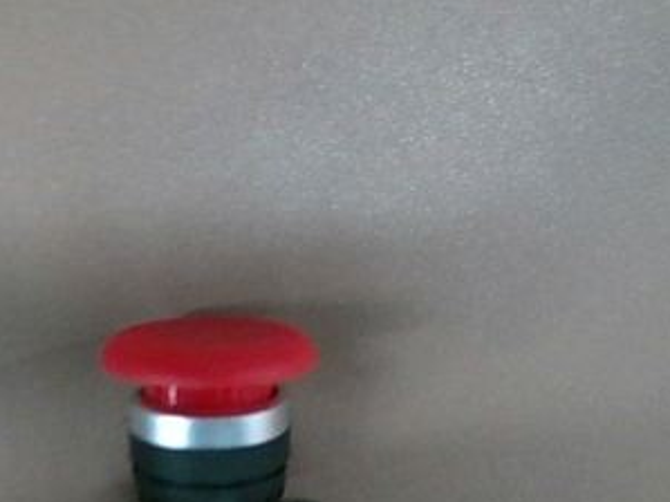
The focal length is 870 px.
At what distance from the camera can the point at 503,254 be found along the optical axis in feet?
0.60

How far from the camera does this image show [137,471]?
6.40 inches

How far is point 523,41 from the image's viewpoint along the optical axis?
18.3cm

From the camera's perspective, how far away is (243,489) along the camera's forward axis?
0.16m

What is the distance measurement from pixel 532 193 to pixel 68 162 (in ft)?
0.32

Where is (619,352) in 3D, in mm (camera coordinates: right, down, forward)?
(59, 21, 187)

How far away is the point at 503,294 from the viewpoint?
0.606ft

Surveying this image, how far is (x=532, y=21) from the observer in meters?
0.18

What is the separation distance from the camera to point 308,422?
0.602 ft

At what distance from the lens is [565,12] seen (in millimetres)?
183

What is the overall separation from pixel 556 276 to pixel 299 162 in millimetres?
59

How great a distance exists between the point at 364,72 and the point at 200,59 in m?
0.03

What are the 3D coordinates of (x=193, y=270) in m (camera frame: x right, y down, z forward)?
(-0.030, 0.004, 0.180)

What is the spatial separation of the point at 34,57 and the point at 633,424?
0.15 m

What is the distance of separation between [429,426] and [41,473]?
0.08m

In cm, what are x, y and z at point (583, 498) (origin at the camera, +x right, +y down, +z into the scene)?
(5.2, 5.3, 18.8)

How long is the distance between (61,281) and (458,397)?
87 millimetres

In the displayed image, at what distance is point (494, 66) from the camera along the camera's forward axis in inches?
7.18
